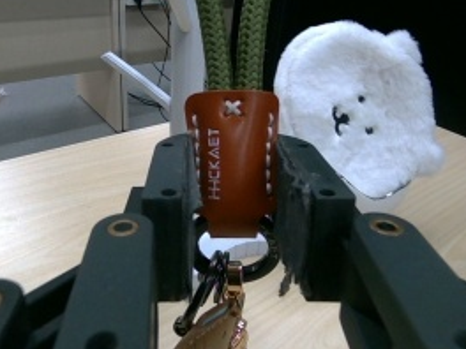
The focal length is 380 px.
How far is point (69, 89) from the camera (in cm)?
224.5
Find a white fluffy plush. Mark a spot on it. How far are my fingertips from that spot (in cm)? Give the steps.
Where the fingertips would meet: at (235, 164), depth ≈ 11.4 cm
White fluffy plush: at (352, 89), depth ≈ 30.2 cm
Ahead = object depth - fingertip depth = 30.2 - 11.4 = 18.8 cm
Right of the fingertips ≈ 10.8 cm
Down from the fingertips ≈ -4.7 cm
Straight-line distance = √(ahead² + right² + down²) = √(18.8² + 10.8² + (-4.7)²) = 22.2 cm
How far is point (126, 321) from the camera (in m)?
0.05
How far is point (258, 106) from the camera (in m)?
0.10
